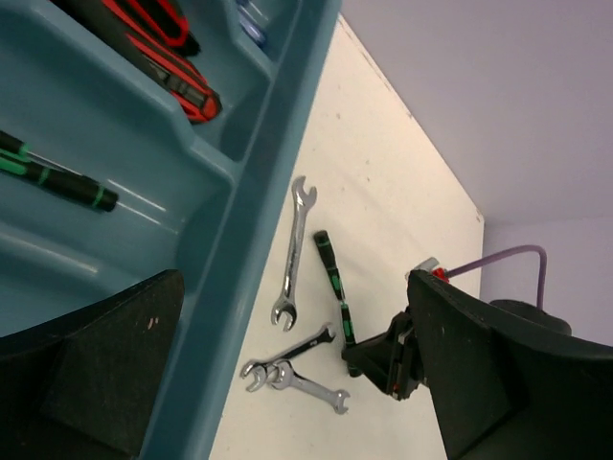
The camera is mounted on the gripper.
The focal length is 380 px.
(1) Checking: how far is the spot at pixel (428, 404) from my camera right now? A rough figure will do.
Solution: 66 centimetres
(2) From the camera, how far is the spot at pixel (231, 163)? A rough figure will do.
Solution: 32 centimetres
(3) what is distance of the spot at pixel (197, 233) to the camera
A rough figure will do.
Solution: 31 centimetres
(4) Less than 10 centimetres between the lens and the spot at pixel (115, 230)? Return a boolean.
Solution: false
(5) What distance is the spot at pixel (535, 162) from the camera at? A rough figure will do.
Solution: 76 centimetres
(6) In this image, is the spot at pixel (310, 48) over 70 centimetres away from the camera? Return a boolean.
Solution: false
